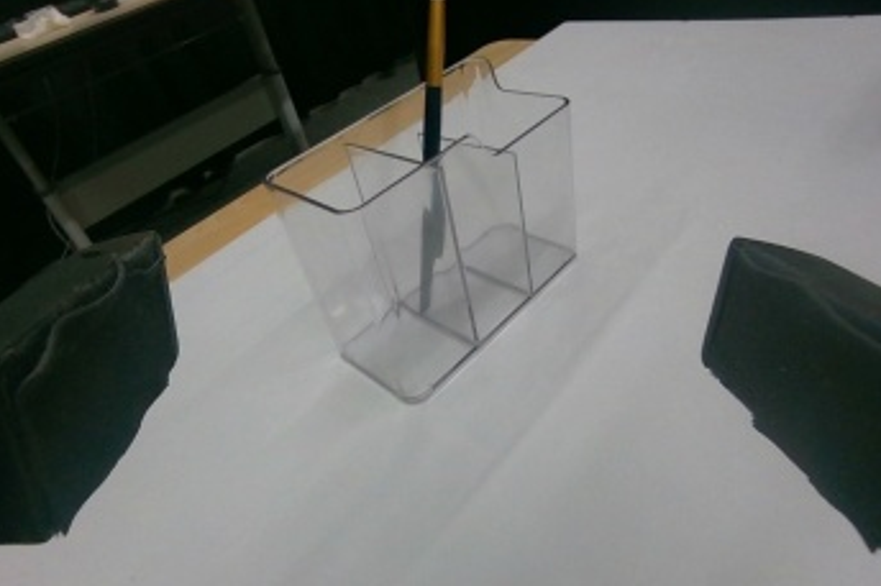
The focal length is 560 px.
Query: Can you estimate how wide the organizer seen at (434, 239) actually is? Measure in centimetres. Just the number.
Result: 13.3
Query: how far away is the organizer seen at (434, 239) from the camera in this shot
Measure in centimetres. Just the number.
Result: 21.4
